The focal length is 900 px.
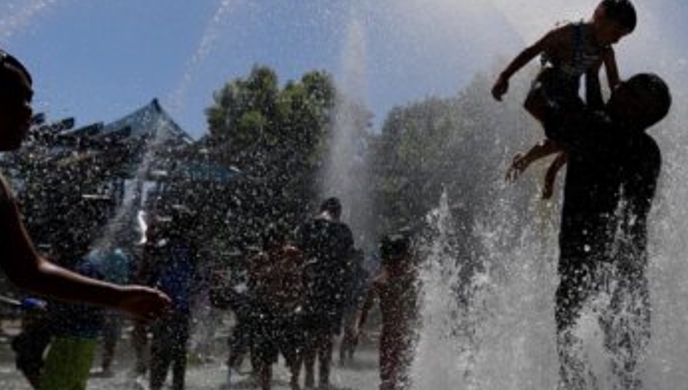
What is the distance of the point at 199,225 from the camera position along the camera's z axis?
911 centimetres

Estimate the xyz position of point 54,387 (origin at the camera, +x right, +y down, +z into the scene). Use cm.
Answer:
(-186, 125, 595)

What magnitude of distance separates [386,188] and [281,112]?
14744 millimetres

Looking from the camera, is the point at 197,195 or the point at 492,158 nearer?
the point at 197,195

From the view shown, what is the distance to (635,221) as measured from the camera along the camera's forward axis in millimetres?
3956

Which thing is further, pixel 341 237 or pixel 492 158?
pixel 492 158

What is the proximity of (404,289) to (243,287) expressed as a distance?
3753mm

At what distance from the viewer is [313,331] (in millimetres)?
9241

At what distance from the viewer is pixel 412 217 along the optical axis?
31402 millimetres

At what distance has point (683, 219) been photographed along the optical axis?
5.21 m

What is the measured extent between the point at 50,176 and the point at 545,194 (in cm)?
1184

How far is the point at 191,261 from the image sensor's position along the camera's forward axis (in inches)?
340

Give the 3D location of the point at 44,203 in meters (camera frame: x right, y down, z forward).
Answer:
(-4.54, 0.17, 14.38)

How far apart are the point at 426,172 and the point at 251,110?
65.6 ft

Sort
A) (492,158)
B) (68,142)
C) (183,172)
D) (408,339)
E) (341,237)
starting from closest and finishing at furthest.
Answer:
(408,339) < (341,237) < (68,142) < (183,172) < (492,158)

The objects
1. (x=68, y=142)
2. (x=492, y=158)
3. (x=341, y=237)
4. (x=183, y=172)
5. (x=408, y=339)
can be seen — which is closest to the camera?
(x=408, y=339)

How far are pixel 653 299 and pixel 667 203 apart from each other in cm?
119

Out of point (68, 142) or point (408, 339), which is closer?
point (408, 339)

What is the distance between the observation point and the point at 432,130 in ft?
166

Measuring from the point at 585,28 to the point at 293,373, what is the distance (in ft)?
17.9

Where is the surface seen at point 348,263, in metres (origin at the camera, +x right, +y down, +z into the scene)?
(0.06, 0.75, 9.74)

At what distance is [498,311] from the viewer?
442 centimetres

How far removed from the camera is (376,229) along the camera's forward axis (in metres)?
32.8
